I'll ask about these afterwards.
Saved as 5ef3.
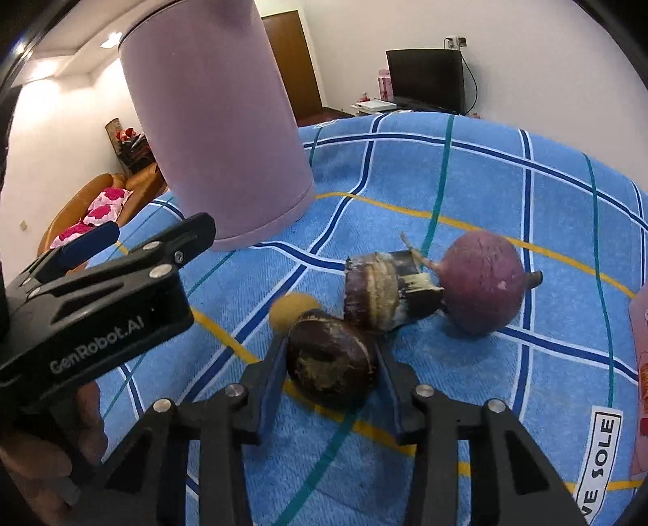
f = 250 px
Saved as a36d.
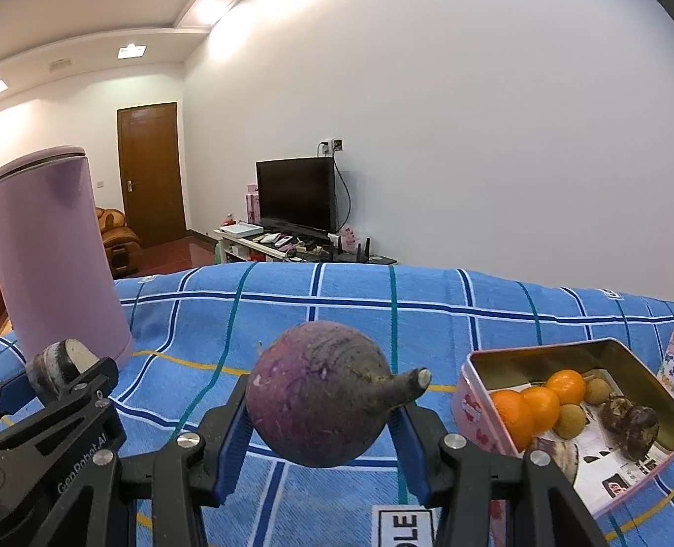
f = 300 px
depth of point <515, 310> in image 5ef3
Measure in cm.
Judging by eye, point <515, 310> in image 5ef3 is 9.1cm from the camera.
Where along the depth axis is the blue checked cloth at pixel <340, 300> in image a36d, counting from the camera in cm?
Measured from the camera, the blue checked cloth at pixel <340, 300> in image a36d is 29.1cm away.
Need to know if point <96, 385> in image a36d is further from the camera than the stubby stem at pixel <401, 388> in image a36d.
yes
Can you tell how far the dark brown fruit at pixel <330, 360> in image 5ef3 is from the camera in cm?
From where the picture was taken, the dark brown fruit at pixel <330, 360> in image 5ef3 is about 9.6cm away.
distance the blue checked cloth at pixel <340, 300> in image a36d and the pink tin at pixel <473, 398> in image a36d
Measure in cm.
The vector from the blue checked cloth at pixel <340, 300> in image a36d to the pink tin at pixel <473, 398> in image a36d has a length of 15.6cm.
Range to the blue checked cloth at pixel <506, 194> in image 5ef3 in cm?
The camera is separated from the blue checked cloth at pixel <506, 194> in image 5ef3 by 15.7cm.
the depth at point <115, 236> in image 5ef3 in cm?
The z-distance from the camera to point <115, 236> in image 5ef3 is 13.8cm.
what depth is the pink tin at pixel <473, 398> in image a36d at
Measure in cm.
The pink tin at pixel <473, 398> in image a36d lies at roughly 17.5cm from the camera.
